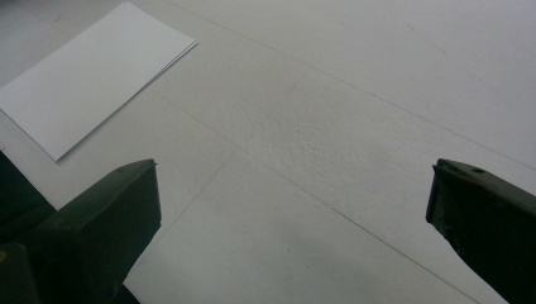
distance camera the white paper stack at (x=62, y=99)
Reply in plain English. 0.228 m, roughly.
